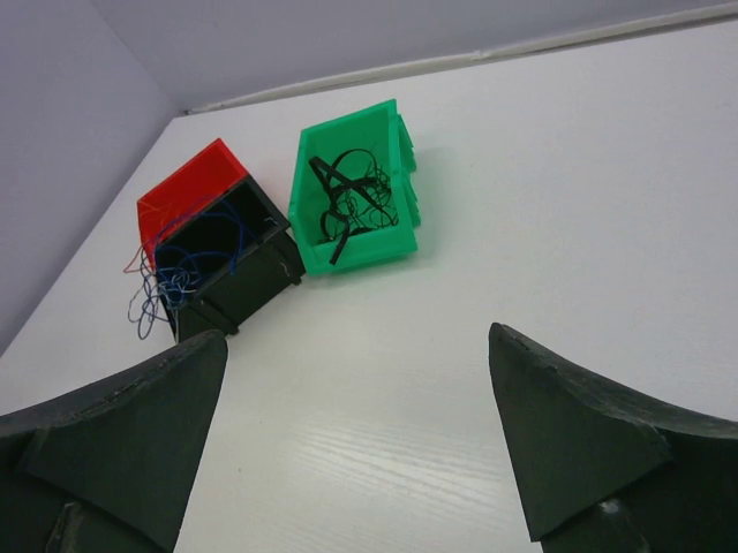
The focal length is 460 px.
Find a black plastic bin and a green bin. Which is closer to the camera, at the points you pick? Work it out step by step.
Black plastic bin: pixel (236, 288), depth: about 48.0 cm
Green bin: pixel (375, 135), depth: about 53.4 cm
Depths: 48.0 < 53.4
Closer to the camera: black plastic bin
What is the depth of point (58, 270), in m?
0.747
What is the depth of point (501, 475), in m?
0.328
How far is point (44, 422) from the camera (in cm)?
7.4
